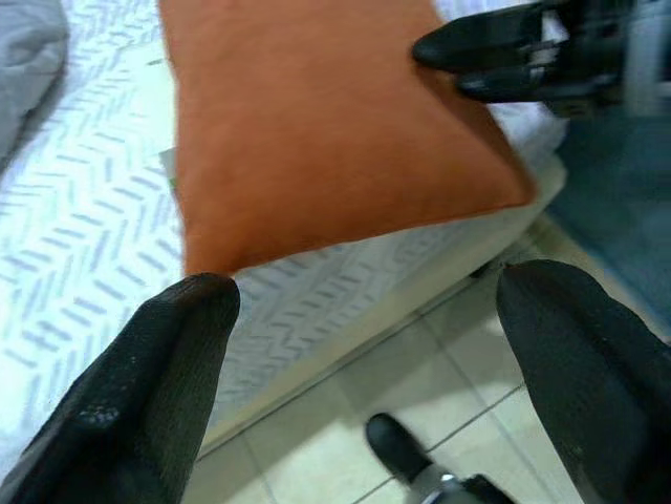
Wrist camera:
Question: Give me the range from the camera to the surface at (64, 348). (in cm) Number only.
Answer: 33

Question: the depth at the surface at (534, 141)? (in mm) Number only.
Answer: 399

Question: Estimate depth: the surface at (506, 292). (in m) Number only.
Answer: 0.10

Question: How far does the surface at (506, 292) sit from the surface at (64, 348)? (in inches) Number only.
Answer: 14

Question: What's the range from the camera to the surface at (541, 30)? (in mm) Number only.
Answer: 221

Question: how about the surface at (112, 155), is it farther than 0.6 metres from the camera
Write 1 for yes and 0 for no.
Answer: 0

